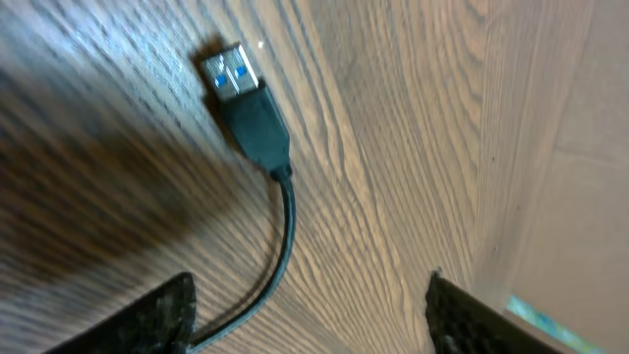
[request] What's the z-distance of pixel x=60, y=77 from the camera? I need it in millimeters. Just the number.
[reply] 71
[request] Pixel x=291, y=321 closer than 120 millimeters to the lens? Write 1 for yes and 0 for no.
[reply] 0
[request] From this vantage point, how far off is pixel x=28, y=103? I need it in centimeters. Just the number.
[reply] 6.9
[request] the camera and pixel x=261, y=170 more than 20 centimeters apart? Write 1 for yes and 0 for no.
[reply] 0
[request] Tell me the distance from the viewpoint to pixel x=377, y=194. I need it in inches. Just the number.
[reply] 7.3
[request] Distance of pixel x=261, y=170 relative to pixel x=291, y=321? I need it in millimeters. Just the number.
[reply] 98
